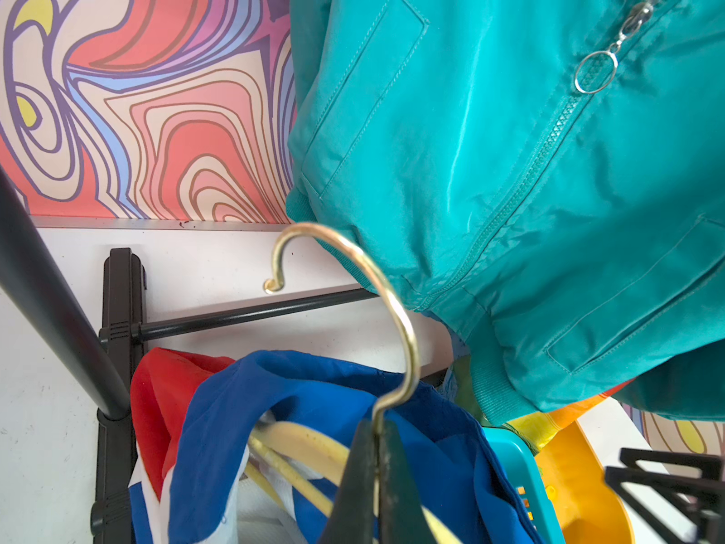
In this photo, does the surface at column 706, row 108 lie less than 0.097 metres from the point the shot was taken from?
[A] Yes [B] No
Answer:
B
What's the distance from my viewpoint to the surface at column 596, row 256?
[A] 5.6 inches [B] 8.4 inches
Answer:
B
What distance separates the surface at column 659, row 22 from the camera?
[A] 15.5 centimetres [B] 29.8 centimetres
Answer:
A
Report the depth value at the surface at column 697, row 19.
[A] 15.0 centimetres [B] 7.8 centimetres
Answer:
A
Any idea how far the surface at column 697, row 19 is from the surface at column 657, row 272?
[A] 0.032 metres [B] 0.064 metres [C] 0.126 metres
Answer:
C
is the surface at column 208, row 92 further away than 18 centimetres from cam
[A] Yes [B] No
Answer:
A
